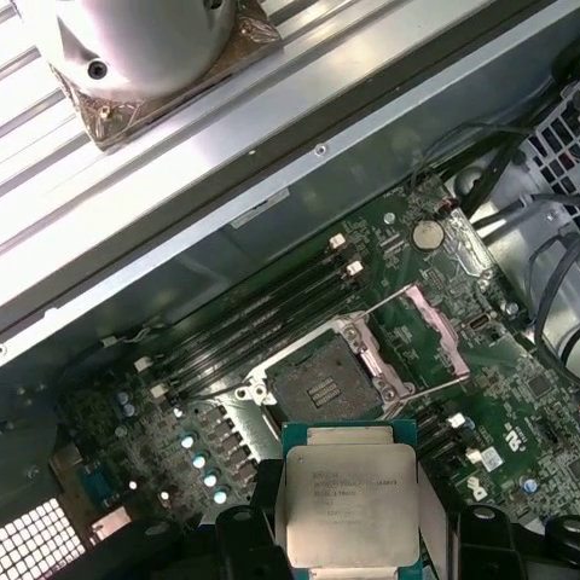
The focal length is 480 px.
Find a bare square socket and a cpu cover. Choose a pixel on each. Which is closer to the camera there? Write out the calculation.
Bare square socket: pixel (323, 384), depth ≈ 31.3 cm
Cpu cover: pixel (442, 328), depth ≈ 26.4 cm
Depths: 26.4 < 31.3
Answer: cpu cover
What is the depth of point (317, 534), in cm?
15.1
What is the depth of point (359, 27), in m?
0.352
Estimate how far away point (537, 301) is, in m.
0.329
